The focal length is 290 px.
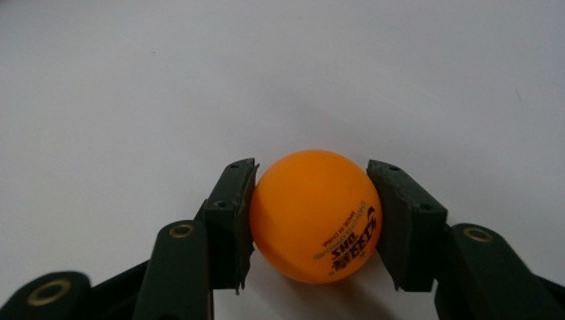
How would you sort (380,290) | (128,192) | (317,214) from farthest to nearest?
(128,192)
(380,290)
(317,214)

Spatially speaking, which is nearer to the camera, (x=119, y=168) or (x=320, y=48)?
(x=119, y=168)

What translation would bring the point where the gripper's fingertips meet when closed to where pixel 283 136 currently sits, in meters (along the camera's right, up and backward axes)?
(-0.008, 0.017, -0.016)

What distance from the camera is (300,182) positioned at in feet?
0.21

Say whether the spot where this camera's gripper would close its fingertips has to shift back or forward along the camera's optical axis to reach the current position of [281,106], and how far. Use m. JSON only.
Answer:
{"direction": "forward", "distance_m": 0.025}

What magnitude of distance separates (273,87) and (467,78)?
9.2cm

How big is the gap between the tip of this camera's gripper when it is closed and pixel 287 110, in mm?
38

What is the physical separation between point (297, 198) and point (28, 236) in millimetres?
120

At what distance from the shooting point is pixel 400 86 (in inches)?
5.37

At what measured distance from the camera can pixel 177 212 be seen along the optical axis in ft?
0.38

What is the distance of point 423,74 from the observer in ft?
0.46

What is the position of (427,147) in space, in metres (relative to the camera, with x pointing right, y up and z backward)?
(0.060, 0.005, -0.120)

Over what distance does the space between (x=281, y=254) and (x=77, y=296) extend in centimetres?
3.8

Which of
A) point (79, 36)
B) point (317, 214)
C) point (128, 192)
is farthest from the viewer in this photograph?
point (79, 36)

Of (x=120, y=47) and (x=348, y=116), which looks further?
(x=120, y=47)

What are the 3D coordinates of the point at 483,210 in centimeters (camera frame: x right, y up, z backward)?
(7.4, -1.9, -10.6)

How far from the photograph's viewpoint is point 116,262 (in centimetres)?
10.8

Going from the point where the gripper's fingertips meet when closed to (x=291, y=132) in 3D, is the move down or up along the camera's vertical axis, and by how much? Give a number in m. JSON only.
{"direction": "up", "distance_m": 0.019}

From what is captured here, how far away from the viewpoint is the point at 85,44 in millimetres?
170

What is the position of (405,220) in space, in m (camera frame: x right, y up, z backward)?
(0.028, -0.014, -0.066)

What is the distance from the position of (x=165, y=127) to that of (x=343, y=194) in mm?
103

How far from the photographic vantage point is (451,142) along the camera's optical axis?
120 mm

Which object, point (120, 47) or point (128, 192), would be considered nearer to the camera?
point (128, 192)

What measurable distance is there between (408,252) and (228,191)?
0.04m

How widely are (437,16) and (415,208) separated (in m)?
0.14

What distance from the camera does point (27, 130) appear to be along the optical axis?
143mm

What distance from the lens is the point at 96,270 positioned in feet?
0.35
